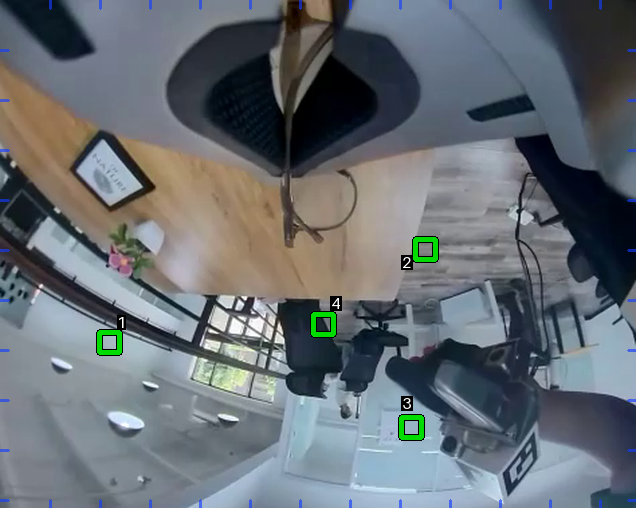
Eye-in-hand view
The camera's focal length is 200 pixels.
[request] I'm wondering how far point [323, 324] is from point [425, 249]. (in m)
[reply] It's about 1.02m.
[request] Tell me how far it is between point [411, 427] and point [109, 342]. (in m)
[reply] 6.59m or so.
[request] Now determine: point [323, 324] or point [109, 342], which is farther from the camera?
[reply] Point [109, 342] is deeper.
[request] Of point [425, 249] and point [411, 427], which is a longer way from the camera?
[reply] Looks like point [411, 427].
